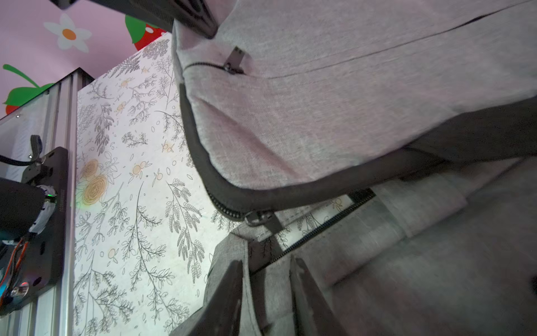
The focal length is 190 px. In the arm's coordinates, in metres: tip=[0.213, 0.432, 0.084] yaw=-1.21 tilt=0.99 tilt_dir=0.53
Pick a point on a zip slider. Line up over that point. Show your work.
Zip slider: pixel (233, 61)
Going straight down, the gripper lands at: (279, 274)
Offset right in the picture: about -0.013 m
Offset up in the picture: about 0.112 m
Picture right, in the arm's axes = (cos(yaw), sin(yaw)) = (cos(-1.21), sin(-1.21)) = (0.353, -0.936)
Picture up, in the arm's axes = (-sin(yaw), cos(yaw)) = (0.936, 0.353)
Move = offset right * picture right + offset up * picture up = -0.013 * (0.353, -0.936) + 0.112 * (0.936, 0.353) = (0.100, 0.052) m
Target = tip + move = (0.213, 0.432) + (0.100, 0.052) = (0.313, 0.484) m
Distance to move = sqrt(0.100^2 + 0.052^2) = 0.113 m
Lined up to begin with (within 0.02 m)? 0.113 >= 0.02, so no
